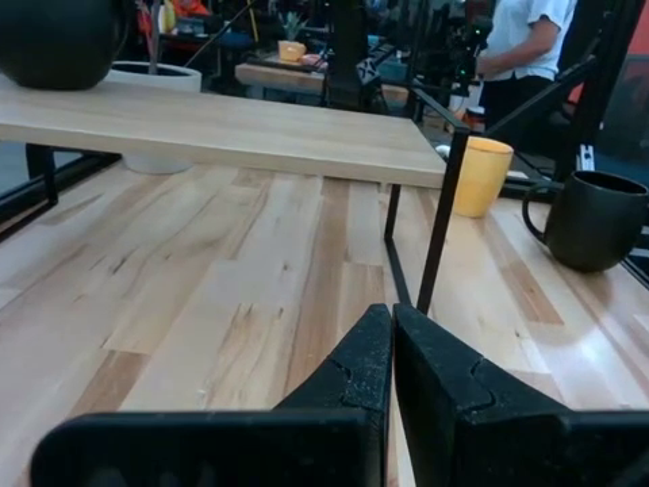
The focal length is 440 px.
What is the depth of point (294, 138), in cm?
34.9
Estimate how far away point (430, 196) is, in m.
0.70
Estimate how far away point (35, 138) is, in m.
0.29
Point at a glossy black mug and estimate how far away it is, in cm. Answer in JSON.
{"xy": [596, 217], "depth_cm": 50.7}
